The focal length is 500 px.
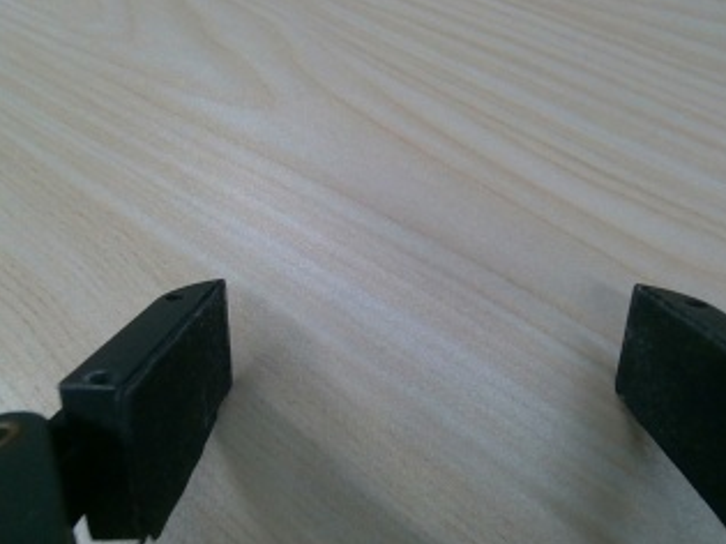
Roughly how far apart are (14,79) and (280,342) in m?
0.12

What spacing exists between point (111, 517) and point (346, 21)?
14.9 centimetres

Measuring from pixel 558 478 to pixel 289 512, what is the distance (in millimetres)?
53

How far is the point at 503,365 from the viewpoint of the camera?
0.11 metres

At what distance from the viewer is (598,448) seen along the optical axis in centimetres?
9.9

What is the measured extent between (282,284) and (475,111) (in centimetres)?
7.4

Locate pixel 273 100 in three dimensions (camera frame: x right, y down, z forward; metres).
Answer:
(-0.026, -0.049, 0.144)

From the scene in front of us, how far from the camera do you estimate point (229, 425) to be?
104 mm

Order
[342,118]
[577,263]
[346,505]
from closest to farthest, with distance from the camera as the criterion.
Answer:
[346,505] < [577,263] < [342,118]

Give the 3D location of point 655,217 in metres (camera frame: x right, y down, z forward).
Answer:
(0.074, -0.014, 0.124)

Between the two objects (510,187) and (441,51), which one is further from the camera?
(441,51)

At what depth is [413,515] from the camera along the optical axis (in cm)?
9.5

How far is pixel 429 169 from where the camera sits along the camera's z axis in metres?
0.13

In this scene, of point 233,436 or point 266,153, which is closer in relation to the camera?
point 233,436

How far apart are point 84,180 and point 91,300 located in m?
0.04

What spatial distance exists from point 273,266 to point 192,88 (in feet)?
0.21

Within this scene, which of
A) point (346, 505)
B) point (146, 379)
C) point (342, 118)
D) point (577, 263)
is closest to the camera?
point (146, 379)

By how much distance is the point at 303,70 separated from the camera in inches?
5.86

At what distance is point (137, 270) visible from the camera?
0.390ft

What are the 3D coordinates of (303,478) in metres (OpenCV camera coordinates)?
(-0.012, 0.040, 0.098)

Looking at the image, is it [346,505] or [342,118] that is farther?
[342,118]

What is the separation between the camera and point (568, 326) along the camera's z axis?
0.11 meters

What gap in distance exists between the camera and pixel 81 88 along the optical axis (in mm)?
147
